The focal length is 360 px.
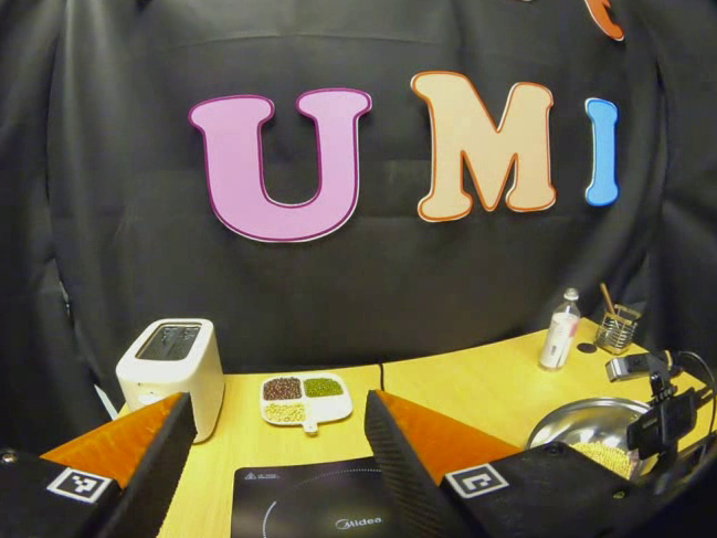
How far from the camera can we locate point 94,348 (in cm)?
64.4

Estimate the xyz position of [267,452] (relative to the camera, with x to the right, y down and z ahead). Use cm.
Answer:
(-11.5, 31.4, 45.0)

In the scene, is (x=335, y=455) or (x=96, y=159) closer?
(x=335, y=455)

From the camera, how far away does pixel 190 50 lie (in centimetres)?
47.7

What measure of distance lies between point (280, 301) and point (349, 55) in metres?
0.542

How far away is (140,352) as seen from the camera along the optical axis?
1.436 ft

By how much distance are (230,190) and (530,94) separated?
2.123ft

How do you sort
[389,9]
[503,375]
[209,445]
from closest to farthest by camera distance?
1. [209,445]
2. [389,9]
3. [503,375]

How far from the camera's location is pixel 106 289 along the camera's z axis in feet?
1.992

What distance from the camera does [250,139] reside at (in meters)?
0.553

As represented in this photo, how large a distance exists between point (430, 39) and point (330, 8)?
199mm

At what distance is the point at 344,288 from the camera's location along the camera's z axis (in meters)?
0.676

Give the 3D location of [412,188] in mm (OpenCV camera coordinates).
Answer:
(102, -161, 620)

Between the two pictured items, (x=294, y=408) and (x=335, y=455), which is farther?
(x=294, y=408)

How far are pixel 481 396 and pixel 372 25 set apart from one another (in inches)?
31.14

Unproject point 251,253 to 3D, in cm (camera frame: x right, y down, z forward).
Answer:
(-19.7, -3.1, 63.1)

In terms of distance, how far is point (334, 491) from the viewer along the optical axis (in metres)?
0.343

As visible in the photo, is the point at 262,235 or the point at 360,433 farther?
the point at 262,235

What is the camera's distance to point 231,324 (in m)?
0.676

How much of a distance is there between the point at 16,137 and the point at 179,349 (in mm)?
558

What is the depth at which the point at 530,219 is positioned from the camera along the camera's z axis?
0.679 meters

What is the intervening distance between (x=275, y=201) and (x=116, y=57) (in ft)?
1.578

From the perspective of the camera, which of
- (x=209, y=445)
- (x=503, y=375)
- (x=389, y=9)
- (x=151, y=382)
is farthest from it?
(x=503, y=375)
